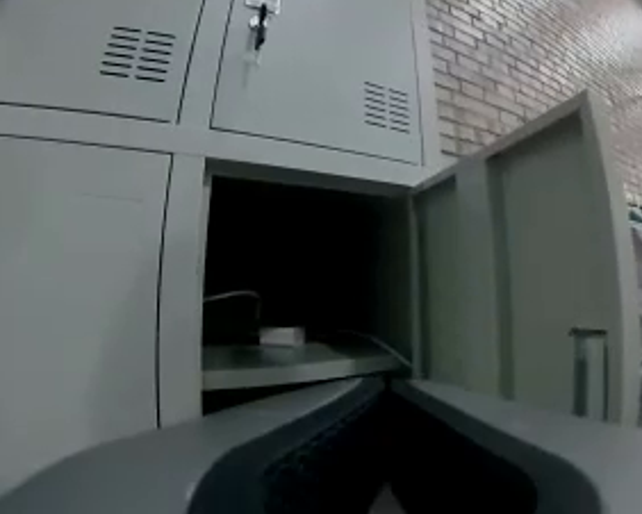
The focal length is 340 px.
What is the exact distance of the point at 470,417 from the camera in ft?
0.253

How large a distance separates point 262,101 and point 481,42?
3.673 feet

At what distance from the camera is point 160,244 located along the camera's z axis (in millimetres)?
294

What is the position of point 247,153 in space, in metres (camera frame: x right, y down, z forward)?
(-0.074, -0.101, 0.327)

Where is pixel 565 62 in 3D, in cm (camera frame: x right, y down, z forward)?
(113.1, -89.4, 120.6)

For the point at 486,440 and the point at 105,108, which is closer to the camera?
the point at 486,440

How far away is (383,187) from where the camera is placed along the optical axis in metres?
0.395

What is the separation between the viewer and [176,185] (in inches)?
11.85

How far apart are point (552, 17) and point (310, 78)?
1700mm

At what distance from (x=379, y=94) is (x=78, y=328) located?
40.2 centimetres

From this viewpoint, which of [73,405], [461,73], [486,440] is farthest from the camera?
[461,73]

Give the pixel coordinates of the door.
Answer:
[538,249]

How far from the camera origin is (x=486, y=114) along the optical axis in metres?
0.996

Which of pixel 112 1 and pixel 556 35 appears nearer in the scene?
pixel 112 1

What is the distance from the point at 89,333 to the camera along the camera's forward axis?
0.881 ft

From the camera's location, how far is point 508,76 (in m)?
1.057

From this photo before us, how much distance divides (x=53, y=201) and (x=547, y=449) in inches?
13.96

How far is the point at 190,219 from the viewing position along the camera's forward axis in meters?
0.304
